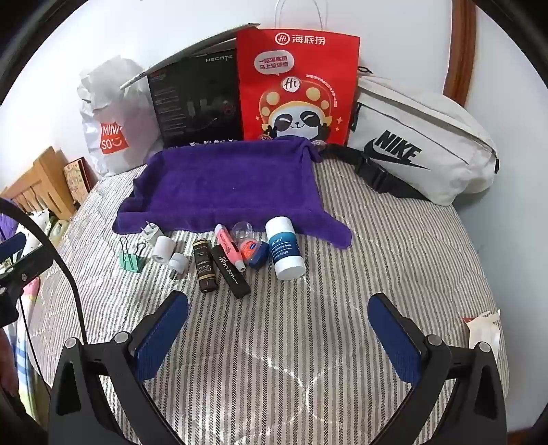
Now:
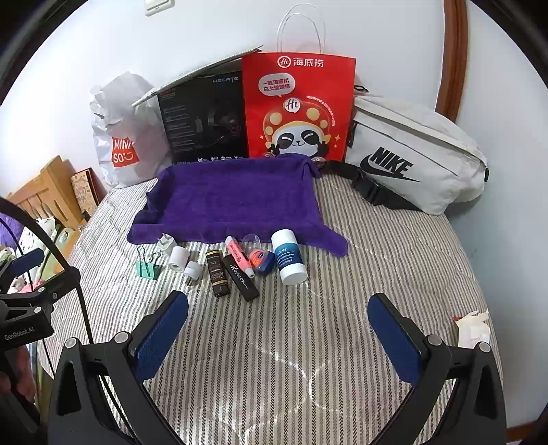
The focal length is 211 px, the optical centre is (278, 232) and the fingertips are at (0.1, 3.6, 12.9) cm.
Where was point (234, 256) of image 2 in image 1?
[223, 246]
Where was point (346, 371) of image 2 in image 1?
[348, 379]
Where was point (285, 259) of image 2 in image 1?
[281, 250]
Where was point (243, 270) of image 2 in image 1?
[233, 263]
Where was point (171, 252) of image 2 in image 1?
[155, 242]
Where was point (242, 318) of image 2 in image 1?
[231, 318]
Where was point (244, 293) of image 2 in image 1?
[233, 289]
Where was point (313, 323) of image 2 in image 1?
[311, 324]
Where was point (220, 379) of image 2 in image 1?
[206, 385]
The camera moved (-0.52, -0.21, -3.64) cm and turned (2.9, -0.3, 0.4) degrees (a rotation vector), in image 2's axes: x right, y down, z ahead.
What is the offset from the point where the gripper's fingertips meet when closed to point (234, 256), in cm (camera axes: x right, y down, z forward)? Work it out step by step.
Match in image 1: (223, 246)
Lens distortion: small
Without the rotation = (223, 246) rotated by (-2.9, 0.3, -0.4) degrees = (224, 257)
Disparity in x = 224 − 234 = -10 px
Pixels from centre = 224 − 278 = -54 px
Depth = (focal length × move right − pixels from centre × move ahead) ÷ disparity = (211 × (-0.52) − (-54) × (-3.64)) ÷ (-10) = (-109.72 − 196.56) ÷ (-10) = -306.28 ÷ (-10) = 30.6 cm
Right of the camera ≈ -6.6 cm
Down from the camera ≈ 3.5 cm
From the fingertips = (right, down, depth) − fingertips = (-6.6, 3.5, 30.6) − (0.1, 3.6, 12.9) = (-6.7, -0.1, 17.7) cm
Would closing now pinch that exact spot? no
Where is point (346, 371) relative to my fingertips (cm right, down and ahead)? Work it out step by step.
Match in image 1: (348, 379)
Lens distortion: too large to triangulate
Depth by eye ≈ 20.1 cm
Right of the camera ≈ 8.0 cm
Down from the camera ≈ 16.5 cm
From the fingertips = (right, down, depth) − fingertips = (8.0, 16.5, 20.1) − (0.1, 3.6, 12.9) = (7.9, 12.9, 7.2) cm
Would closing now pinch that exact spot? no
